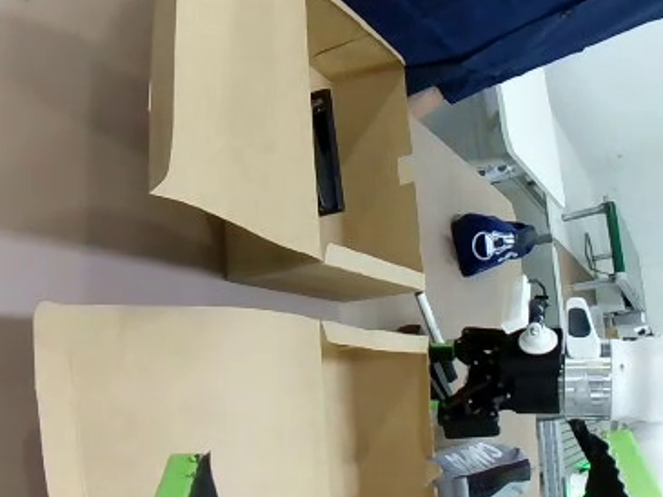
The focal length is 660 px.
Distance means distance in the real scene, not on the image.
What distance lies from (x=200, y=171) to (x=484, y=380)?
0.46m

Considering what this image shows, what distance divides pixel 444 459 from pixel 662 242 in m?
3.12

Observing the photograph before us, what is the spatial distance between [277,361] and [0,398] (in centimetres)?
16.1

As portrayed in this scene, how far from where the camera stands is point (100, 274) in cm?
38.9

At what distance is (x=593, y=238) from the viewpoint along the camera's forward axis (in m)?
2.35

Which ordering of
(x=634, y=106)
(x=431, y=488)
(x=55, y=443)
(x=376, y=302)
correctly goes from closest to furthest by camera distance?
(x=55, y=443), (x=431, y=488), (x=376, y=302), (x=634, y=106)

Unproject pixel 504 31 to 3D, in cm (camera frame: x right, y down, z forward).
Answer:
(20.8, -26.9, 76.1)

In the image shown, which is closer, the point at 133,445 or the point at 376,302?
the point at 133,445

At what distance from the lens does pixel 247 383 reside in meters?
0.36

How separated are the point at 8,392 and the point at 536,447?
1052mm

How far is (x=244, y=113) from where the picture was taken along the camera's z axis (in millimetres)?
372

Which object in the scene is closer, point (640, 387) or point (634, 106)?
point (640, 387)

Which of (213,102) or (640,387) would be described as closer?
(213,102)

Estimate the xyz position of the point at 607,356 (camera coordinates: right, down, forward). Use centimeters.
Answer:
(28.1, 10.8, 62.4)

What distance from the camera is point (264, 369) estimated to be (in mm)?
375

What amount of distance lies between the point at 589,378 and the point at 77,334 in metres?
0.51

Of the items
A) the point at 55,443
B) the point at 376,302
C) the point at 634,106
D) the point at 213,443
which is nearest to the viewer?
the point at 55,443

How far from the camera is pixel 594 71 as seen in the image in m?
2.79

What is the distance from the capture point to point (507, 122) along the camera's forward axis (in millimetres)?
1420

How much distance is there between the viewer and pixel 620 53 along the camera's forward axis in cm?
264.9

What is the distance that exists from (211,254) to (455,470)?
38.4 centimetres

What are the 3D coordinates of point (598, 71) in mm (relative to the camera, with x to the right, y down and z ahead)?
(1215, -832, 2793)

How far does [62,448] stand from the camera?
0.27m
